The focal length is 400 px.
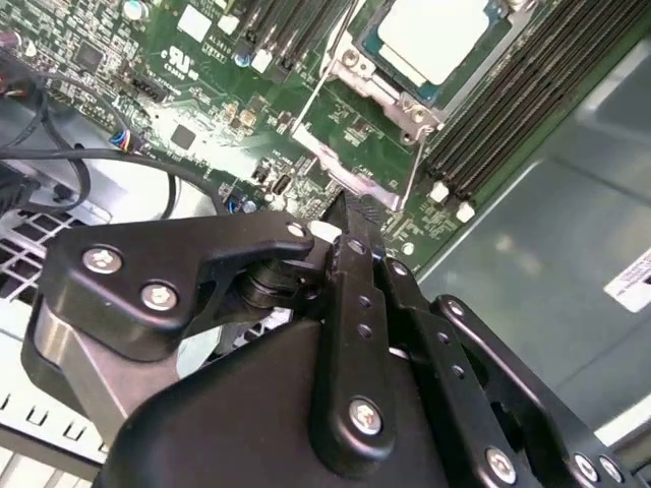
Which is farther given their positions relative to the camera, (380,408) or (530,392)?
(530,392)

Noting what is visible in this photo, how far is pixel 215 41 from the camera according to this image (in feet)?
0.672

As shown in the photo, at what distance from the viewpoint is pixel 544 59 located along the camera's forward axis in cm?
21.0

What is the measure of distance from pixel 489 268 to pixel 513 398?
4.75 inches

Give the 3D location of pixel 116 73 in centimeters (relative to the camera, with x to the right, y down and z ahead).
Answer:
(-10.9, -8.8, 21.0)

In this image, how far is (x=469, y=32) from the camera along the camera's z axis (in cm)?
19.8

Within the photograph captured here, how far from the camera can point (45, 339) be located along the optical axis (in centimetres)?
7.2

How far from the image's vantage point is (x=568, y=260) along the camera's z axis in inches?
6.78

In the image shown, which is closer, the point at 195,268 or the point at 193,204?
the point at 195,268

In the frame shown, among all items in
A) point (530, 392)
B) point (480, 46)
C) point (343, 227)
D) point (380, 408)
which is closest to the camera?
point (380, 408)

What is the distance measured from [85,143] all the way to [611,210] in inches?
10.89

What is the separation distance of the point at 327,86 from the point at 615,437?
0.191 meters

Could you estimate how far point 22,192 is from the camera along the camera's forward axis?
182 mm

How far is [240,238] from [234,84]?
0.470 ft

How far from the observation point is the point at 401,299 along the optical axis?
0.114 metres

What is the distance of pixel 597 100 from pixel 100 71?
26.6 centimetres

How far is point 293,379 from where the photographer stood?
0.243 ft

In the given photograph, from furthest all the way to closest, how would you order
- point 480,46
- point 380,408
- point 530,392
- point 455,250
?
point 455,250 > point 480,46 > point 530,392 > point 380,408

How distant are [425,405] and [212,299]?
0.055 m

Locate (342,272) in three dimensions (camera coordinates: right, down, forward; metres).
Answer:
(0.005, 0.008, 0.106)

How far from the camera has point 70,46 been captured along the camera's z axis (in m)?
0.204

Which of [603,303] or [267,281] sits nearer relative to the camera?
[267,281]

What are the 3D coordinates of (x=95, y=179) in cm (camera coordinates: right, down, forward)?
(-14.2, -3.8, 24.8)
